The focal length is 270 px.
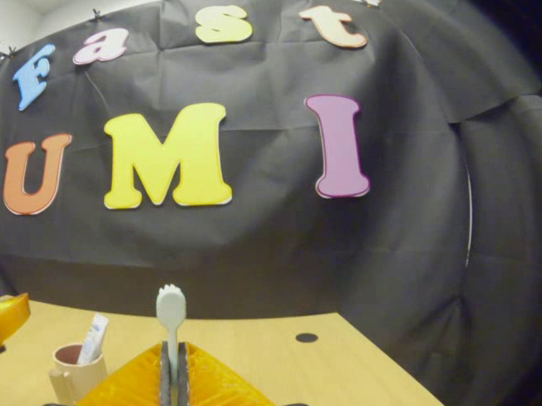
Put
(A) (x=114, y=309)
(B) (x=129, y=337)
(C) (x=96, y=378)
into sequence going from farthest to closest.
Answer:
(A) (x=114, y=309) → (B) (x=129, y=337) → (C) (x=96, y=378)

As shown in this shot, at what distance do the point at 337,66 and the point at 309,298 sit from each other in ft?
2.512

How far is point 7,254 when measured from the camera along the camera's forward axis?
55.2 cm

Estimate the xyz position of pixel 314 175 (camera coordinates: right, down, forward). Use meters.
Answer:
(0.113, -0.078, 0.669)

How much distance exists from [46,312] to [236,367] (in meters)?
0.599

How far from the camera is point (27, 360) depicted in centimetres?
25.8

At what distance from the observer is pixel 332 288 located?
2.275 ft

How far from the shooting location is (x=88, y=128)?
67.5 centimetres

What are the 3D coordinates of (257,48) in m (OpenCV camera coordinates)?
(0.006, -0.568, 0.741)

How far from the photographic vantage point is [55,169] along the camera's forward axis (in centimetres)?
63.6

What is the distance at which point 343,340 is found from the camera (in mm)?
543

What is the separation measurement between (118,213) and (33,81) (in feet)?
2.793

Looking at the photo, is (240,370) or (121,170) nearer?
(240,370)

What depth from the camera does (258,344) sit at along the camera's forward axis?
53.3 centimetres

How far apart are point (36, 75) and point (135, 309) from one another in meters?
1.175

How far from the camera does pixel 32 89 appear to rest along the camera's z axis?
2.236ft

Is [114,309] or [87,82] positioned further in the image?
[87,82]

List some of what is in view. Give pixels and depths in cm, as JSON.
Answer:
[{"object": "white toothbrush", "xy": [171, 315], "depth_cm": 11.5}]
